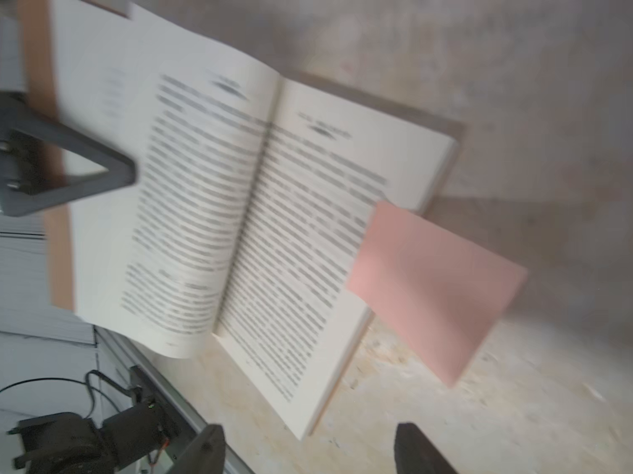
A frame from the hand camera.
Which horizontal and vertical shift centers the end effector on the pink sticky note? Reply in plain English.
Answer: 5.4 centimetres to the right and 2.4 centimetres up, roughly.
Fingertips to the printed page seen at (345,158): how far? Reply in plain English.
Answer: The fingertips are 12.7 centimetres from the printed page seen at (345,158).
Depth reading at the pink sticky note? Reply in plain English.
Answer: It's 12.2 centimetres away.
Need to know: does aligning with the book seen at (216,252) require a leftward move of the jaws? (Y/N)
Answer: Y.
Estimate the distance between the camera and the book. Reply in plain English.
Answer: Around 20.7 centimetres.
